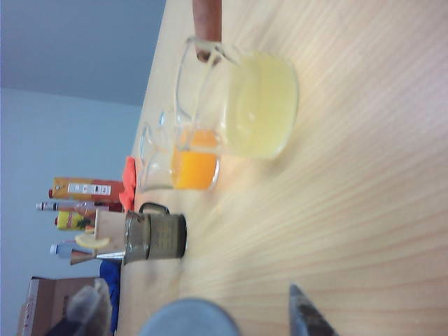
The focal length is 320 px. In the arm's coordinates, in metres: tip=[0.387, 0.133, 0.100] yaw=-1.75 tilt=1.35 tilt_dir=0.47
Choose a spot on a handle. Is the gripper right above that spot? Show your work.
Handle: pixel (157, 206)
Where the gripper would land: (367, 293)
Gap right in the picture ≈ -0.287 m
Gap up in the picture ≈ 0.085 m
Picture right, in the arm's axes = (cos(yaw), sin(yaw)) = (cos(-1.75), sin(-1.75)) = (-0.178, -0.984)
Picture up, in the arm's axes = (-sin(yaw), cos(yaw)) = (0.984, -0.178)
Move = gap right × picture right + gap up × picture up = -0.287 × (-0.178, -0.984) + 0.085 × (0.984, -0.178) = (0.135, 0.267) m
Goal = tip + move = (0.387, 0.133) + (0.135, 0.267) = (0.522, 0.400) m
Distance to move = √(0.135² + 0.267²) = 0.299 m
Lined up (within 0.02 m)? 0.299 ≥ 0.02, so no
